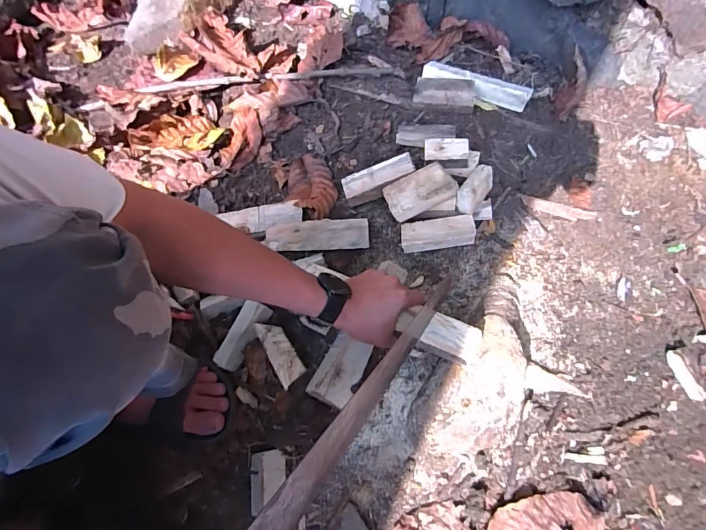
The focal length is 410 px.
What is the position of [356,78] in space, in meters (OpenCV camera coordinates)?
(0.006, -0.350, 0.774)

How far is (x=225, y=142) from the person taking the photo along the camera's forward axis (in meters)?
0.77

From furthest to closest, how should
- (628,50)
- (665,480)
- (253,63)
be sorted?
1. (253,63)
2. (628,50)
3. (665,480)

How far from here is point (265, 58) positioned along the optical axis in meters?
0.77

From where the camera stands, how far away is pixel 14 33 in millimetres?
890

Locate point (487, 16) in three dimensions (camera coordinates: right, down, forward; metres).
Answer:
(0.244, -0.450, 0.741)

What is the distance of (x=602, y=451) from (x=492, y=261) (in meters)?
0.27

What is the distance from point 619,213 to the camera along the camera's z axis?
617 millimetres

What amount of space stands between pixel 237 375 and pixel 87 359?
1.287 ft

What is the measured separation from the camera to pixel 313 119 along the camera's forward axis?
764mm

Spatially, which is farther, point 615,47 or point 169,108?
point 169,108

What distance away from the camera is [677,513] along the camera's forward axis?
1.544 ft

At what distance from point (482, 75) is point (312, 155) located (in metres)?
0.33

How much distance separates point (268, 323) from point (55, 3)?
0.92m

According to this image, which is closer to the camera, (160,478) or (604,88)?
(160,478)

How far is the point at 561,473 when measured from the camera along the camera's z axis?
48.0cm

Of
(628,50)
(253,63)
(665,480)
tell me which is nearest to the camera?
(665,480)

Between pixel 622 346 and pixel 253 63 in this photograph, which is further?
pixel 253 63

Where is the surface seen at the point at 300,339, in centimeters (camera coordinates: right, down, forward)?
(-7.4, 10.6, 59.2)

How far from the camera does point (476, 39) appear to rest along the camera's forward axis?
0.76 metres

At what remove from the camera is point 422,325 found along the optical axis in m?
0.50

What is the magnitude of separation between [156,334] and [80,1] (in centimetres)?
106.4

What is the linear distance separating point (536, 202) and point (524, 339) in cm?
22.2
